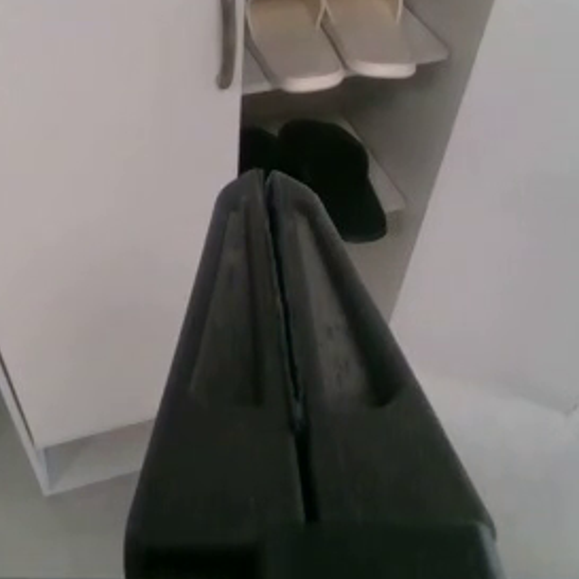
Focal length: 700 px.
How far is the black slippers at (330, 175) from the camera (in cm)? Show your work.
Physical size ≈ 18.3 cm
Endpoints: (257, 127), (383, 210)
Apparent size = √((383 − 257)² + (210 − 127)²) = 151 px
Depth = focal length × physical size ÷ apparent size = 700 × 18.3 ÷ 151 = 84.8 cm
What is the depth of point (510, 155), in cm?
63.2
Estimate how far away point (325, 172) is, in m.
0.79
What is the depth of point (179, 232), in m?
0.61
